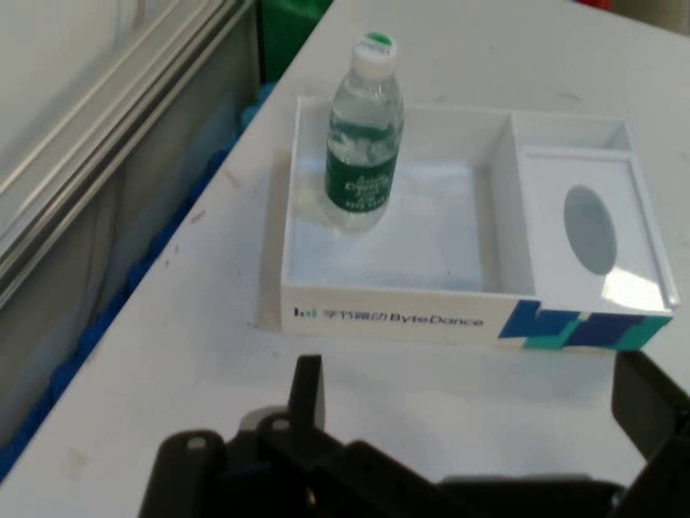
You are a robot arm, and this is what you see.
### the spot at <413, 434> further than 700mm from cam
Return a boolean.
False

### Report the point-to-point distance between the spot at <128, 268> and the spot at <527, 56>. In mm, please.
It's about 639mm.

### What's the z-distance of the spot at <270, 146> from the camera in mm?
It's about 664mm away.

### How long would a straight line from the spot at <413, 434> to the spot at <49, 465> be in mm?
My estimate is 270mm.

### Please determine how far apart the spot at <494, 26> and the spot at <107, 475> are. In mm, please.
Around 642mm.

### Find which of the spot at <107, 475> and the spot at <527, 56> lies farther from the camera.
The spot at <527, 56> is further.

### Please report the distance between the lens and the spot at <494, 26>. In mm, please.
It's roughly 791mm from the lens.

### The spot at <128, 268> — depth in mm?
That's 995mm.

